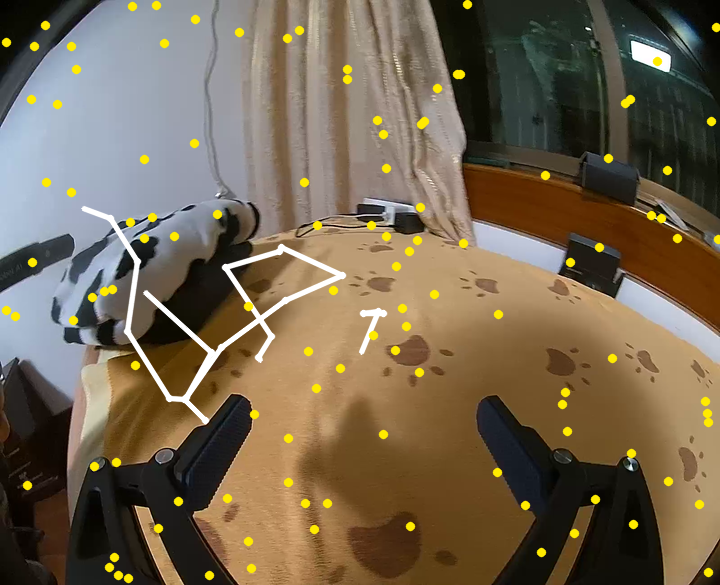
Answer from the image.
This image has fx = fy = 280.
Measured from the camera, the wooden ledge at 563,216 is 35.7 centimetres away.
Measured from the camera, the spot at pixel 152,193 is 80.2 centimetres away.
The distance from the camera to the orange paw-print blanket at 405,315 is 30.4 centimetres.
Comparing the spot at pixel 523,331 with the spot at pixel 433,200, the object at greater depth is the spot at pixel 433,200.
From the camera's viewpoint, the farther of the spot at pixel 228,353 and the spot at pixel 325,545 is the spot at pixel 228,353.
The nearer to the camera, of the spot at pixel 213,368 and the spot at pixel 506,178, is the spot at pixel 213,368.
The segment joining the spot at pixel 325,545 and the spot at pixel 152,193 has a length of 125.8 centimetres.
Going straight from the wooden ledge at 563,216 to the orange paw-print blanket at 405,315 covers 33.9 centimetres.
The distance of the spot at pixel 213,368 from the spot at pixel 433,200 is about 47.5 centimetres.
